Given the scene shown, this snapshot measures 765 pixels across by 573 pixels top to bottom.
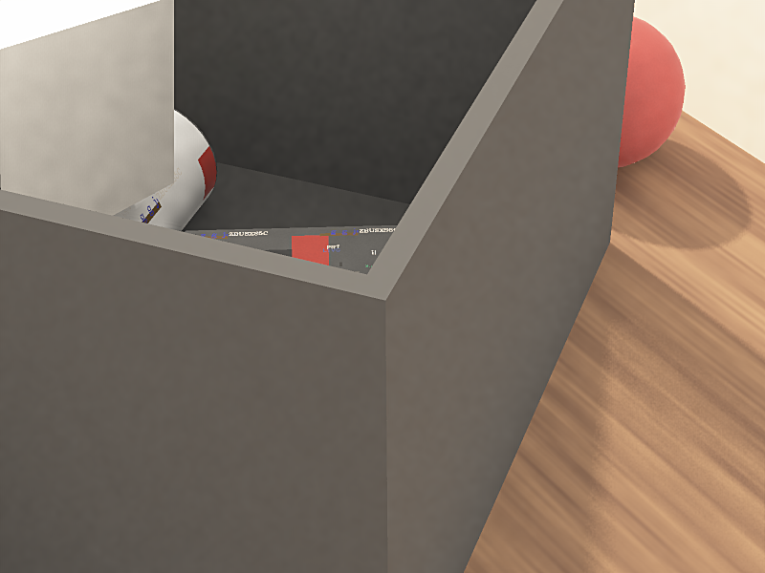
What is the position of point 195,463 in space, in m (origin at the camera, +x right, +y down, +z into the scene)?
(-0.050, 0.048, 0.434)

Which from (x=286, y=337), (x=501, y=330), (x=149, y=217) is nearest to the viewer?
(x=286, y=337)

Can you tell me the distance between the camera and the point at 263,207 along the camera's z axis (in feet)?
2.244

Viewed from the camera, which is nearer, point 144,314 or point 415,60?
point 144,314

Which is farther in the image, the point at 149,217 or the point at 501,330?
the point at 149,217

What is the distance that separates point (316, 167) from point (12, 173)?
0.213 m

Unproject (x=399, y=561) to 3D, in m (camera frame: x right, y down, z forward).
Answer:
(0.005, 0.075, 0.442)

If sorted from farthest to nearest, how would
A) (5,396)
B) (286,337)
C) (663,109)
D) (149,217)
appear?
1. (663,109)
2. (149,217)
3. (5,396)
4. (286,337)

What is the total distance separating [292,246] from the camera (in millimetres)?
619

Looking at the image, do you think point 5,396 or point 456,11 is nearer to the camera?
point 5,396

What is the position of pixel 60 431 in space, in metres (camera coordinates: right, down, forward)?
(-0.089, 0.040, 0.447)

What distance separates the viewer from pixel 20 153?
1.639ft

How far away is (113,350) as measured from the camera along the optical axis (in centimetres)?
41.8

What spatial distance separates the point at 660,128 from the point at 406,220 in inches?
12.10

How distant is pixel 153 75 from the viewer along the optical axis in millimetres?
577

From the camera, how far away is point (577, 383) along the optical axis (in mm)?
601

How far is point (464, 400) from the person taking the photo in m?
0.475

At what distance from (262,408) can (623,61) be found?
255 mm

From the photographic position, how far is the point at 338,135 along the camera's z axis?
676 mm

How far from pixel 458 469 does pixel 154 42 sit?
0.196 metres

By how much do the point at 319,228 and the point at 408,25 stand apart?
0.285ft

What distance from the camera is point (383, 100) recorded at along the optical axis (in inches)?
25.87
